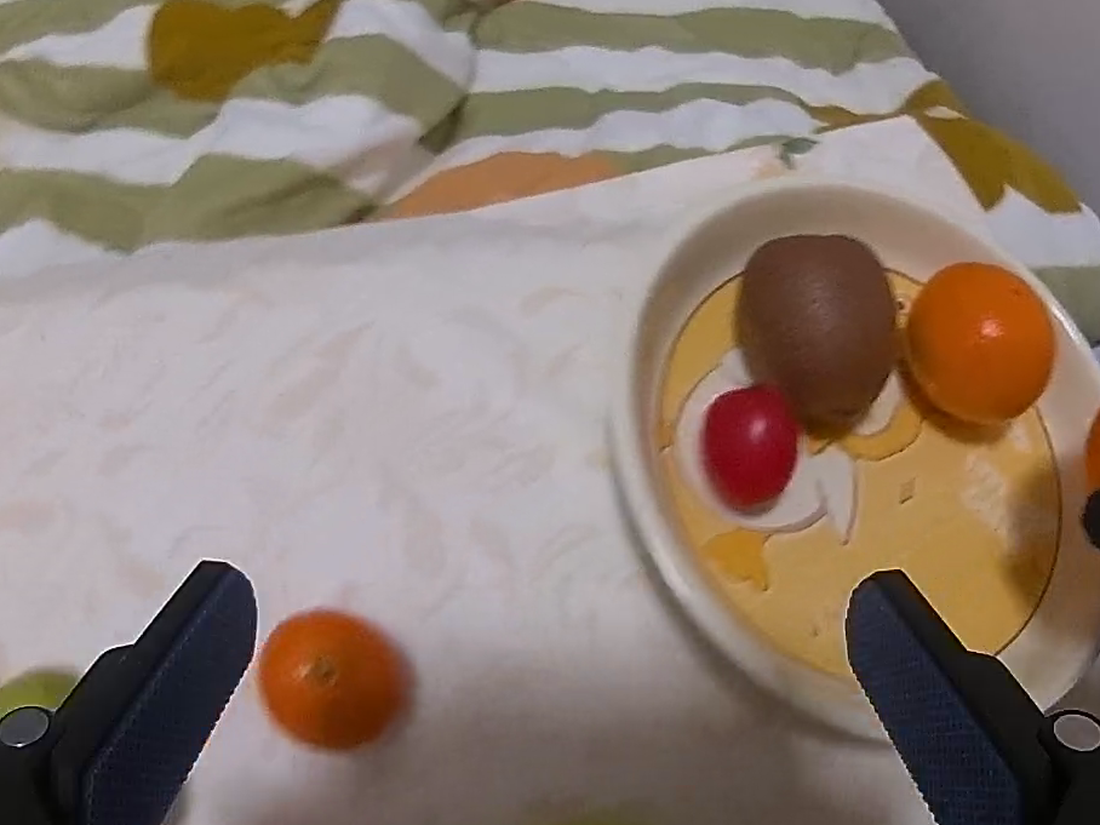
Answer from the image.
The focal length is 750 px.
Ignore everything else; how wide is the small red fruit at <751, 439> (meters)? Around 0.030m
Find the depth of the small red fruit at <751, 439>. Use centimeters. Around 20.8cm
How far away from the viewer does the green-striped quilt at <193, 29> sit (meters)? Around 0.524m
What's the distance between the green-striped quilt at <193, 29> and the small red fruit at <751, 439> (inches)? Around 22.2in
